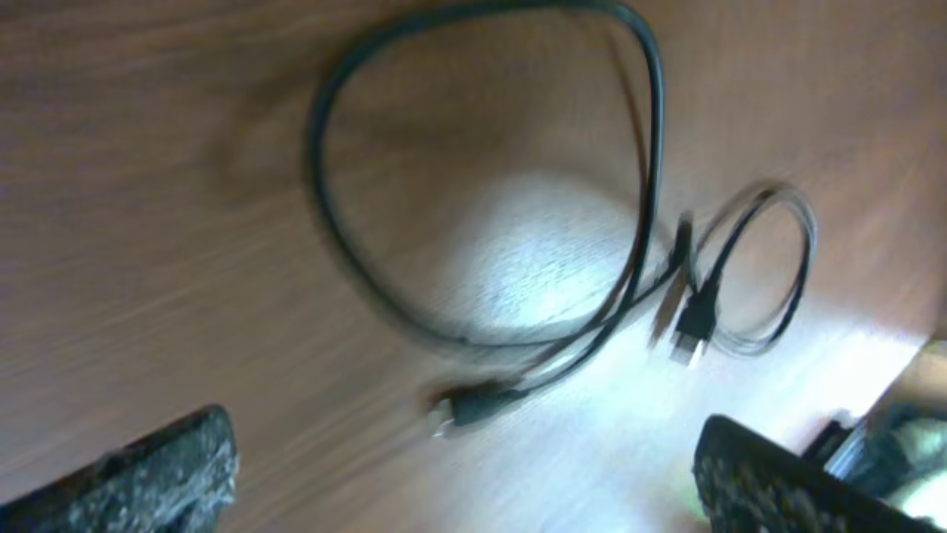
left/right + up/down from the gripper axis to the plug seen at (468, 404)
Left: 0.2 cm, then down: 7.9 cm.
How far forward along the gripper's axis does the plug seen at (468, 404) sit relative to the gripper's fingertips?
9.7 cm.
